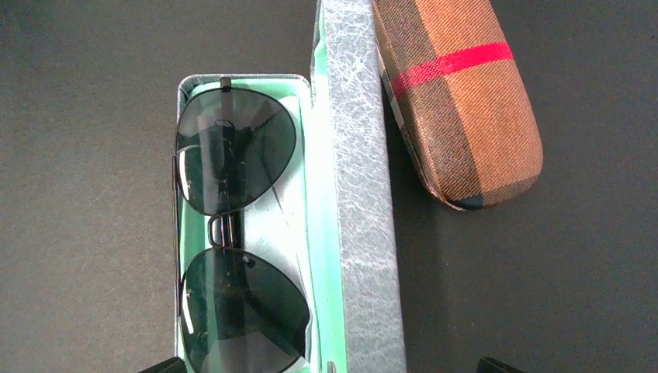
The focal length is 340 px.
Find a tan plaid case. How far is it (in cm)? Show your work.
Location: (455, 89)
Edge pixels: (396, 116), (517, 72)
Size in pixels = √((517 - 396)² + (116 - 72)²) = 129 px
Real size ≈ 6.2 cm
Depth = focal length × real size / size in pixels = 340 × 6.2 / 129 = 16.3 cm
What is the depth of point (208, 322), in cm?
13.6
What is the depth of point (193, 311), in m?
0.14
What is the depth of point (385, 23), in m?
0.17
